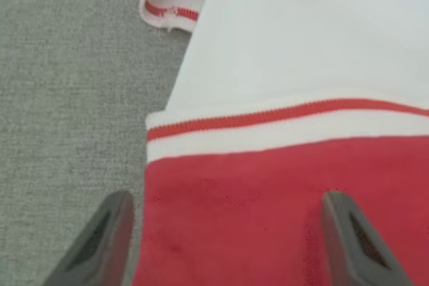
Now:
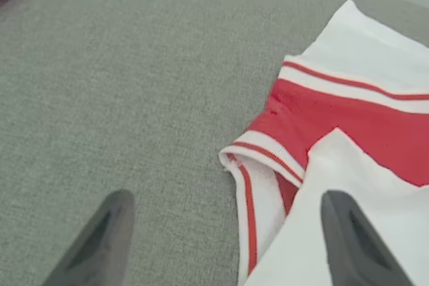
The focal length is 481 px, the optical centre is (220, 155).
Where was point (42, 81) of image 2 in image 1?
out of view
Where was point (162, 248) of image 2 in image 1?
out of view
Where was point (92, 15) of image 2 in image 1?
out of view
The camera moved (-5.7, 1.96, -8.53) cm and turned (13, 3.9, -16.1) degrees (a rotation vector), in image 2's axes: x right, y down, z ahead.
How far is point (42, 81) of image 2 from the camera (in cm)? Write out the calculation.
Match in image 1: out of view, so can't triangulate
Depth ~ 24.5 cm
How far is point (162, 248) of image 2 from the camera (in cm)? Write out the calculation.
Match in image 1: out of view, so can't triangulate
Depth ~ 20.0 cm
